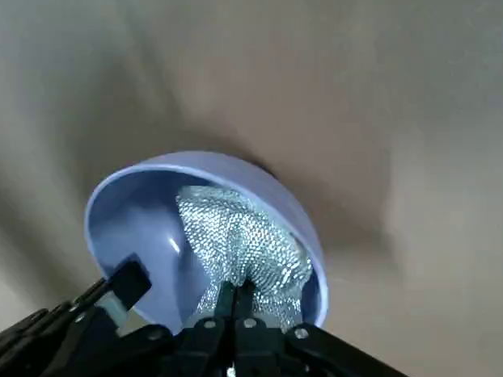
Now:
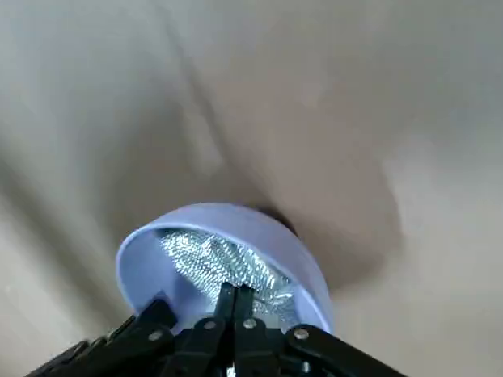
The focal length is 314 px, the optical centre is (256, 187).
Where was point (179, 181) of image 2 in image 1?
[137, 109]
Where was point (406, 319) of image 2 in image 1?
[389, 258]
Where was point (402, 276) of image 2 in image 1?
[387, 206]
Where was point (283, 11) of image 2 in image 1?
out of view
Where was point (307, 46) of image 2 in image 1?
out of view
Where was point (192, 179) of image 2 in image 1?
[152, 105]
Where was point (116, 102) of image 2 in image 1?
[58, 8]
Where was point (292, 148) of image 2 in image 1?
[267, 53]
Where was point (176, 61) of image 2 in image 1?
out of view
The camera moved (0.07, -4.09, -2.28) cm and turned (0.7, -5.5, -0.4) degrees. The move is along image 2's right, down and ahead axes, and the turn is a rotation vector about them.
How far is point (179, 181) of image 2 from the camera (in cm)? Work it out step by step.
In image 1: (137, 109)
Lens distortion: small
With the camera's turn undone = (137, 109) rotated by (-0.7, 5.5, 0.4) degrees = (171, 115)
Shift in y = 115 - 181 = -66 px
Pixels from centre = 115 - 187 = -72 px
Depth = (focal length × move down - pixels from centre × move ahead) / shift = (314 × (-4.09) - (-72) × (-2.28)) / (-66) = (-1284.26 - 164.16) / (-66) = -1448.42 / (-66) = 21.9 cm
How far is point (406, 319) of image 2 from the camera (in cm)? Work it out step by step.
In image 1: (389, 258)
Lens distortion: small
With the camera's turn undone = (389, 258) rotated by (-0.7, 5.5, 0.4) degrees = (426, 267)
Shift in y = 267 - 319 = -52 px
Pixels from centre = 267 - 187 = 80 px
Depth = (focal length × move down - pixels from centre × move ahead) / shift = (314 × (-4.09) - 80 × (-2.28)) / (-52) = (-1284.26 - (-182.4)) / (-52) = -1101.86 / (-52) = 21.2 cm
